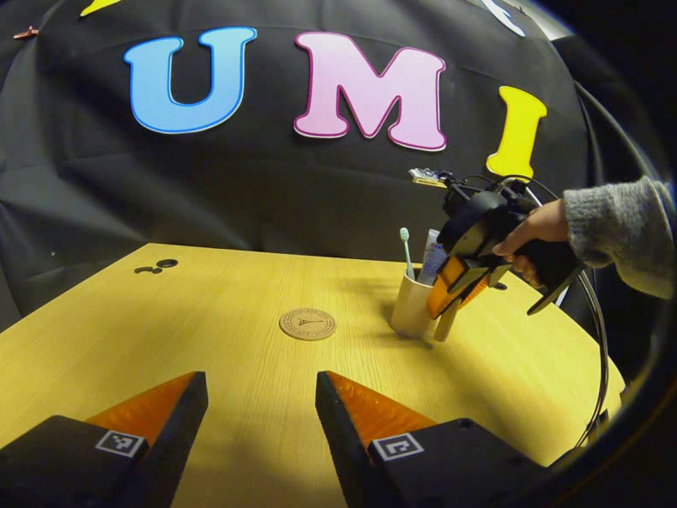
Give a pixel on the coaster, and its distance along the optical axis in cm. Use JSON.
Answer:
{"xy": [307, 323], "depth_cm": 43.0}

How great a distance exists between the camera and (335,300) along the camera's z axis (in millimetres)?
523

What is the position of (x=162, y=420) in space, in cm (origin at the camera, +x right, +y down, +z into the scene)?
(-6.7, 8.3, 7.8)

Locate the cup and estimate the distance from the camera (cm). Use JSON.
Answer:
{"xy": [411, 309], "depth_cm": 41.6}

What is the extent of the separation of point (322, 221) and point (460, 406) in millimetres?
551

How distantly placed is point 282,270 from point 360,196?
0.274m

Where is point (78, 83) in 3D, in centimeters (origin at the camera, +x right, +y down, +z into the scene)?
(-62.7, -53.5, 32.8)

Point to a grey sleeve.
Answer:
(619,227)

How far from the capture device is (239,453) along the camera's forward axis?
17.8 cm

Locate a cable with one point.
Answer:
(603, 351)

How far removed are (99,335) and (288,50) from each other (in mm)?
726

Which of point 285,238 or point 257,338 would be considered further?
point 285,238

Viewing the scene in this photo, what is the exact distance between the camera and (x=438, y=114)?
56.0 centimetres

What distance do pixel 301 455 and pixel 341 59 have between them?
752mm

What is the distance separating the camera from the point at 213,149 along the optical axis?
21.04 inches

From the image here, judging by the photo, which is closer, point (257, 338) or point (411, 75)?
point (257, 338)

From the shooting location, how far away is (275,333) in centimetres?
39.3

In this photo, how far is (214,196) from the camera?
613 millimetres

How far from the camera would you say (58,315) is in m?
0.271

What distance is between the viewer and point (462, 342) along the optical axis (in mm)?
419

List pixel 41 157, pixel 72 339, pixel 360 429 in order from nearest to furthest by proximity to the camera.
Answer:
pixel 360 429 → pixel 72 339 → pixel 41 157
